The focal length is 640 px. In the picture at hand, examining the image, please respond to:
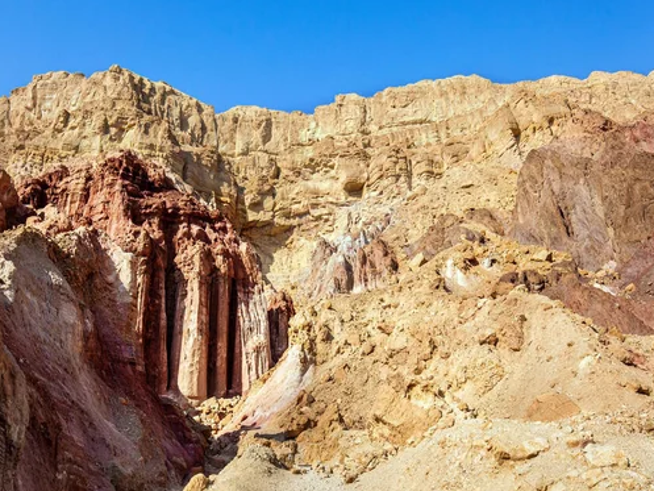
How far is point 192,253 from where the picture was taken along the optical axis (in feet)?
129

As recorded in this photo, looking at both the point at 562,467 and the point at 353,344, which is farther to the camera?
the point at 353,344

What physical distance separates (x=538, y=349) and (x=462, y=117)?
4600cm

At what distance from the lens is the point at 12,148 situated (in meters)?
53.6

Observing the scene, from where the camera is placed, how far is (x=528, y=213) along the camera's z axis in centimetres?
3515

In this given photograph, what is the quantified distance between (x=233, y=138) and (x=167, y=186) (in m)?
23.6

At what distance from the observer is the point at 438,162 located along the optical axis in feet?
187

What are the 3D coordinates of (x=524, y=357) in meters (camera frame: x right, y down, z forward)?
(6.10, 3.46, 19.96)

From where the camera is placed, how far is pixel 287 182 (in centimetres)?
6161

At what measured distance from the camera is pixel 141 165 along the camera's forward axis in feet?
143

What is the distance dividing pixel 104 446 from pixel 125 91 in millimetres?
50443

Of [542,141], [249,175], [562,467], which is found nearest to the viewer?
[562,467]

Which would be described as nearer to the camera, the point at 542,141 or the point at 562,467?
the point at 562,467

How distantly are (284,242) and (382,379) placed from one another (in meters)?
35.8

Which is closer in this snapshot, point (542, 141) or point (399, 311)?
point (399, 311)

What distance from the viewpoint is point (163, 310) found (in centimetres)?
3571

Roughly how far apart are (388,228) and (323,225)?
12898mm

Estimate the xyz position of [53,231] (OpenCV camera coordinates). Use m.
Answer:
(-13.74, -0.73, 31.52)

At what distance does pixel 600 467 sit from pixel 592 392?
519 centimetres

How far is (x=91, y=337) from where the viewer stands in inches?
873

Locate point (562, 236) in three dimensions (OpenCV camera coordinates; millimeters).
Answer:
(11823, -462, 32484)

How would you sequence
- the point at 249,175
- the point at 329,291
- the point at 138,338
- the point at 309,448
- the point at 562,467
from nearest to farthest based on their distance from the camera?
the point at 562,467
the point at 309,448
the point at 138,338
the point at 329,291
the point at 249,175

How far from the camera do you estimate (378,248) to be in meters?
37.7
